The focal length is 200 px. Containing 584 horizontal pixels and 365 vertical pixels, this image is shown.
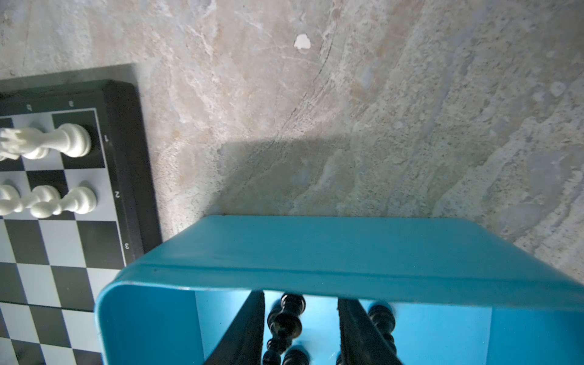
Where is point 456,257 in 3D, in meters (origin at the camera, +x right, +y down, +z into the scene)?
(0.058, 0.027, 0.077)

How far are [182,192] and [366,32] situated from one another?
0.140 metres

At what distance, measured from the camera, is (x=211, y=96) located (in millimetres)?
123

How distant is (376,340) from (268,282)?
37mm

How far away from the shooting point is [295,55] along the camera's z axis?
0.366 feet

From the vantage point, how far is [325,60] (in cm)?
11.0

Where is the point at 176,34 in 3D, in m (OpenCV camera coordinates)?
(-0.072, -0.080, 0.120)

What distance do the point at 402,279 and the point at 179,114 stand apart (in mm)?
142

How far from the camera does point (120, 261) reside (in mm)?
134

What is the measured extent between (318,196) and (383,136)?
0.155 ft

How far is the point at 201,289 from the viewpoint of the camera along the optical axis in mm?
73

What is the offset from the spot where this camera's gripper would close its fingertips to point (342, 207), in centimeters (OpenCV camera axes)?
(2.6, -3.5, 2.7)

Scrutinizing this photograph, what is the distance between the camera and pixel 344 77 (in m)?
0.109

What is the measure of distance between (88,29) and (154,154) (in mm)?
81

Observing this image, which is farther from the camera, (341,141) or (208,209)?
(208,209)

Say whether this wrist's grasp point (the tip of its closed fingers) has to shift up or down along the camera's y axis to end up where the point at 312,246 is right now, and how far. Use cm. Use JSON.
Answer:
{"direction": "up", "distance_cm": 2.3}

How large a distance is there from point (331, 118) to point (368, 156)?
0.093ft

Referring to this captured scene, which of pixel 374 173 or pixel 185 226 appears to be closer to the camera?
pixel 374 173

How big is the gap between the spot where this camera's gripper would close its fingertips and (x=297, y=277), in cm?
3.0

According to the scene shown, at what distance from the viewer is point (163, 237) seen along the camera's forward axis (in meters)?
0.145

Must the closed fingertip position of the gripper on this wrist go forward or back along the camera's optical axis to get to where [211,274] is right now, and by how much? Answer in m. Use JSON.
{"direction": "back", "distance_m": 0.018}

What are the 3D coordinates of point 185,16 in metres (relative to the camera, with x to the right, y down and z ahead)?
(-0.066, -0.087, 0.118)

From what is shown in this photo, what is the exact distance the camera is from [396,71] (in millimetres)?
105

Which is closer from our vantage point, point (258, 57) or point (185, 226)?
point (258, 57)

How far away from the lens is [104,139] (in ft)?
0.395
